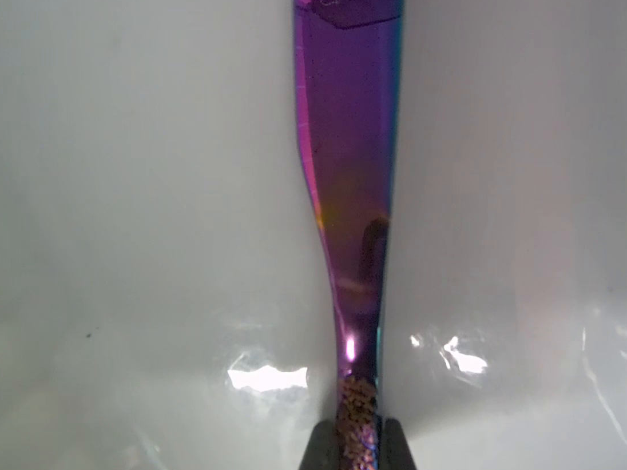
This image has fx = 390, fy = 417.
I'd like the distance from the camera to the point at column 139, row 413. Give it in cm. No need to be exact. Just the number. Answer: 10
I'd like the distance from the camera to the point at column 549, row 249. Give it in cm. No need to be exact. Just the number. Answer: 7
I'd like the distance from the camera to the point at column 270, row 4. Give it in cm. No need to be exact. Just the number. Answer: 7
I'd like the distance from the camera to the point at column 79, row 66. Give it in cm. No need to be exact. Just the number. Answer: 7
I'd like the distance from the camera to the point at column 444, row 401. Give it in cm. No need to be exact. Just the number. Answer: 9
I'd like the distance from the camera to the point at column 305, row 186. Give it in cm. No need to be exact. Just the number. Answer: 8
